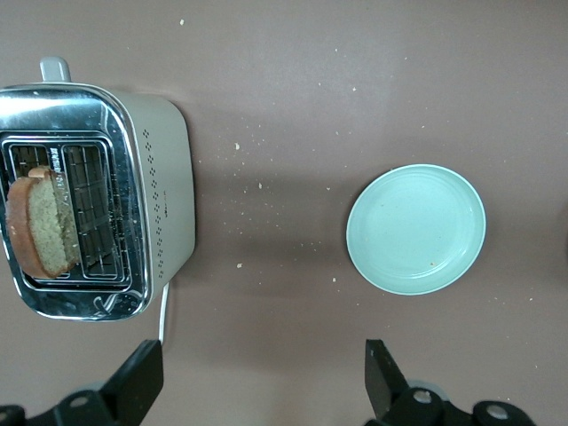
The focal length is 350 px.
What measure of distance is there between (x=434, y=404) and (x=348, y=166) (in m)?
0.42

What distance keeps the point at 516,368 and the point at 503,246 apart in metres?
0.23

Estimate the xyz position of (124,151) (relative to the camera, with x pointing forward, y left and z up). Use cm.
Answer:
(32.4, 15.4, 6.2)

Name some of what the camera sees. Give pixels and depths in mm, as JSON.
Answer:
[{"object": "toaster", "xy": [98, 200], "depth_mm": 374}]

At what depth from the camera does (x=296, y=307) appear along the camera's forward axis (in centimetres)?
56.3

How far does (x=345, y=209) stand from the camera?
1.694 ft

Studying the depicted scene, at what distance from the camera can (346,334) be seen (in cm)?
57.1

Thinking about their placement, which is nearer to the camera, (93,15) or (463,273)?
(93,15)

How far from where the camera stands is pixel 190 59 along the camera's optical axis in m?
0.47

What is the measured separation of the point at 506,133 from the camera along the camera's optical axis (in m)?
0.48

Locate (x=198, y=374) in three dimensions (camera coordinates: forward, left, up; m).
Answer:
(0.608, 0.158, -0.279)

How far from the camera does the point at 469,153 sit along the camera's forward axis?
48.6cm

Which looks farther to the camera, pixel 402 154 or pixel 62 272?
pixel 402 154

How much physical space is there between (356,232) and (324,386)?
29.2cm

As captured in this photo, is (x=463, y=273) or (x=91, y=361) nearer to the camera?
(x=463, y=273)

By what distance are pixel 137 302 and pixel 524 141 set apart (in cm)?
54.6

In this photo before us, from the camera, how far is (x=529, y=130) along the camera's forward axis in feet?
1.56

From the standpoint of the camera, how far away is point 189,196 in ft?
1.59
